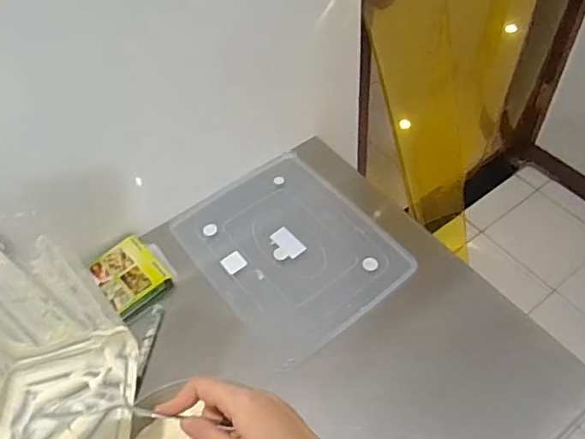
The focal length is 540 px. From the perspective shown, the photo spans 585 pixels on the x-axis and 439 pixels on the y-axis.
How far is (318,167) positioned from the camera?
3.493ft

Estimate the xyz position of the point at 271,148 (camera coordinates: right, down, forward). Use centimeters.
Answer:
(-3.9, -13.6, 104.8)

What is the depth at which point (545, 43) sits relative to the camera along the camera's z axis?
1643 mm

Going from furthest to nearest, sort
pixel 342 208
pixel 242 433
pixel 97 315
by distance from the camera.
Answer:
pixel 342 208 → pixel 97 315 → pixel 242 433

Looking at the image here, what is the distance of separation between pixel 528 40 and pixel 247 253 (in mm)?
1264

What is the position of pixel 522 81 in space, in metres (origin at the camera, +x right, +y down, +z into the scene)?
(0.780, -0.465, 1.809)

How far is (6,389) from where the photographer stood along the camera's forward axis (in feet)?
1.831

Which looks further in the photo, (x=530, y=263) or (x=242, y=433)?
(x=530, y=263)

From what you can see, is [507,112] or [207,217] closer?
[207,217]

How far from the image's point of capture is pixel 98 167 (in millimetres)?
890

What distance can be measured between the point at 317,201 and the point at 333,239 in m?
0.096

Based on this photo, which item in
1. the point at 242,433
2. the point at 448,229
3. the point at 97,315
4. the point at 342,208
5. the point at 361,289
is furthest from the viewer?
the point at 448,229

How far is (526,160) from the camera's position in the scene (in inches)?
84.69

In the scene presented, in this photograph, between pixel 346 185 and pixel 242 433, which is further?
pixel 346 185

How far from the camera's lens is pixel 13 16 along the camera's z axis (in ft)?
2.264

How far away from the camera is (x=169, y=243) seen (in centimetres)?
96.9

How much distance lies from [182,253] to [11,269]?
463mm

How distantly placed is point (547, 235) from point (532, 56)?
67.0 centimetres

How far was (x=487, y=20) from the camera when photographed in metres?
1.338

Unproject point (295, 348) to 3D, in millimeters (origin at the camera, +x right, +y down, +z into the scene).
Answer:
(4, 202, 854)

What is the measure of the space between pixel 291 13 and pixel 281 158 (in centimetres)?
28.3

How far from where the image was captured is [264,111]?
0.989 metres

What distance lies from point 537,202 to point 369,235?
1381mm
